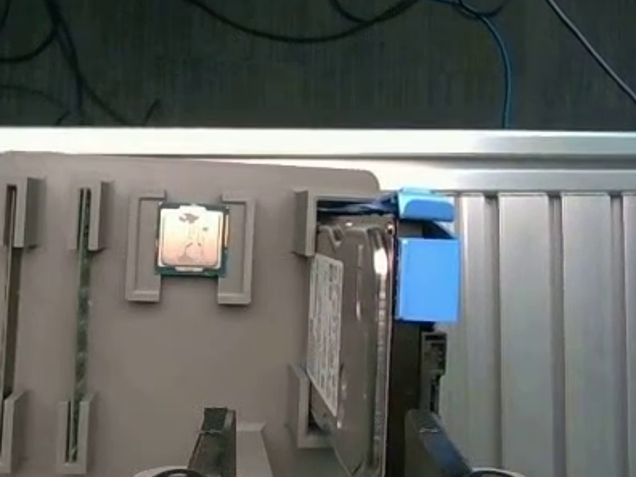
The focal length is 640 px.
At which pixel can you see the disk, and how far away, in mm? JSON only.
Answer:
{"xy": [350, 328], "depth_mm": 242}

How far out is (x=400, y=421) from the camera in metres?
0.209

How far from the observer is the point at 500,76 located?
1.250m

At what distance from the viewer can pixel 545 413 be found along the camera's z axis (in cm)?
38.6

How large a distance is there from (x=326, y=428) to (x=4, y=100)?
41.23 inches

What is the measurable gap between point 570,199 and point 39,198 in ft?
0.990

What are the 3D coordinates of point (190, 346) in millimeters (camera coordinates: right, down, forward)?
(-68, 57, 341)

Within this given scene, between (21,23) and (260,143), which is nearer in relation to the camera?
(260,143)

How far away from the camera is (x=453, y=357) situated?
1.232 ft

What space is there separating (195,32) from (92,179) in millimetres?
899

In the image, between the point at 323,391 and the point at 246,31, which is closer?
the point at 323,391

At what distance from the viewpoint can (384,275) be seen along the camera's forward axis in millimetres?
210

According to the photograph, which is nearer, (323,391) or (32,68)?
(323,391)

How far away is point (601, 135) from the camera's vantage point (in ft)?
1.270

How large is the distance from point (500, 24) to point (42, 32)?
34.44 inches

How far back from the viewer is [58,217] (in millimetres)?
326

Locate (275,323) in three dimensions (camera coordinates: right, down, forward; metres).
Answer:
(-0.023, 0.046, 0.348)

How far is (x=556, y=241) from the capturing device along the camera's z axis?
1.267 feet
